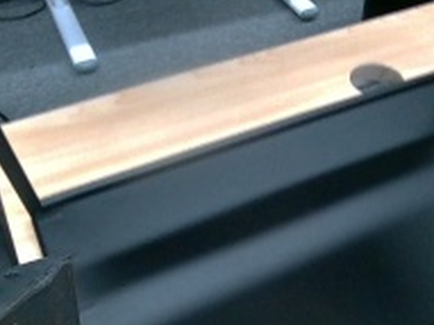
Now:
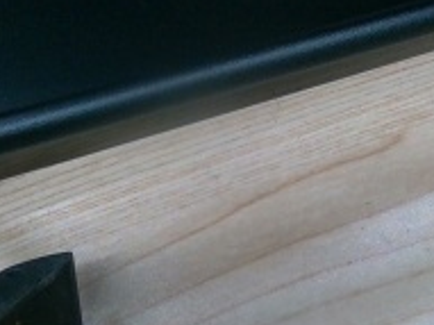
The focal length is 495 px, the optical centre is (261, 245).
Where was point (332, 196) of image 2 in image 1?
out of view
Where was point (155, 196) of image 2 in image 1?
out of view
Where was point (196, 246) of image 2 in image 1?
out of view
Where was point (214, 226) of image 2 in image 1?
out of view
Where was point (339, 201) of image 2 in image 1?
out of view
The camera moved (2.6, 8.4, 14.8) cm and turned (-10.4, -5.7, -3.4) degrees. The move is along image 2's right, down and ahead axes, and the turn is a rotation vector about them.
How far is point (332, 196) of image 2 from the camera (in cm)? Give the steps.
In image 1: out of view, so can't triangulate
Estimated depth ≈ 11.2 cm
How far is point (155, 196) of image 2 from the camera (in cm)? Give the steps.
In image 1: out of view, so can't triangulate
Estimated depth ≈ 11.2 cm
